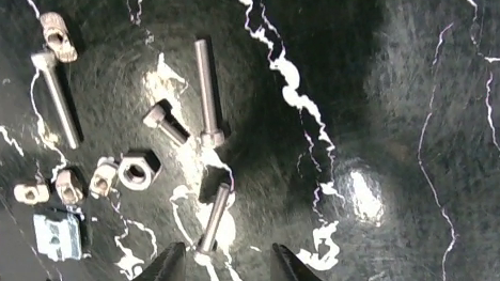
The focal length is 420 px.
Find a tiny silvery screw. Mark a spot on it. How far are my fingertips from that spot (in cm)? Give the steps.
Where the fingertips would meet: pixel (226, 254), depth ~ 14.9 cm
Tiny silvery screw: pixel (43, 61), depth ~ 14.2 cm
Ahead = object depth - fingertip depth = 14.2 - 14.9 = -0.7 cm
Right of the fingertips ~ -6.3 cm
Down from the fingertips ~ -6.7 cm
Distance = sqrt(ahead**2 + right**2 + down**2) = sqrt((-0.7)**2 + (-6.3)**2 + (-6.7)**2) = 9.2 cm
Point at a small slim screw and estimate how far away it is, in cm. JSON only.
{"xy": [204, 248], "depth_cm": 17.3}
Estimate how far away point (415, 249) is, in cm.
16.1
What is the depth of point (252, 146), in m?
0.15
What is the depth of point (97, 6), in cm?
13.5
